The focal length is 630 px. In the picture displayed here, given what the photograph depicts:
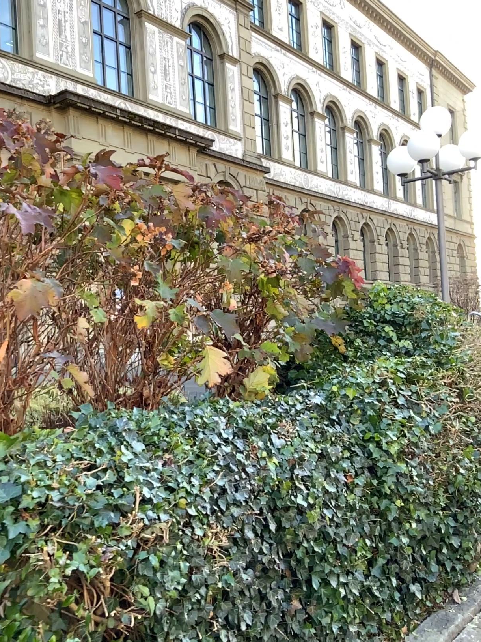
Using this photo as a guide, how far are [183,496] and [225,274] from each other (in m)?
1.38

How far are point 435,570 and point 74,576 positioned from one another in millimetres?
2618

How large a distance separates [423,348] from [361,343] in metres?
0.42

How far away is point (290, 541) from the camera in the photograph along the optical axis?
101 inches

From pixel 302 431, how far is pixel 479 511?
1.76 metres

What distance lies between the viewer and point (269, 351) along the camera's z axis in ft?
11.4

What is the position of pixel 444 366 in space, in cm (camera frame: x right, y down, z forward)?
(135, 30, 420)

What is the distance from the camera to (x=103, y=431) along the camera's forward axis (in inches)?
89.4

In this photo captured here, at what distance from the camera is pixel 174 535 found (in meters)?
2.01

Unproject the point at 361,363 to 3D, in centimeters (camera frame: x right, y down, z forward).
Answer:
(74, 26, 389)

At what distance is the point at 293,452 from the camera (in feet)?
9.16

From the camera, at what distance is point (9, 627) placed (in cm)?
159

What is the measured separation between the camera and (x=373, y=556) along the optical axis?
3.07 meters

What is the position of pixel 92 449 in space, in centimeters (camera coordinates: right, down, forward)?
(-50, 43, 211)

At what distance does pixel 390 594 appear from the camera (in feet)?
10.4

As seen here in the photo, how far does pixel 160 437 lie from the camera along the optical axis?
2.39 metres

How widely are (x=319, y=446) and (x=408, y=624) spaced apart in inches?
46.6
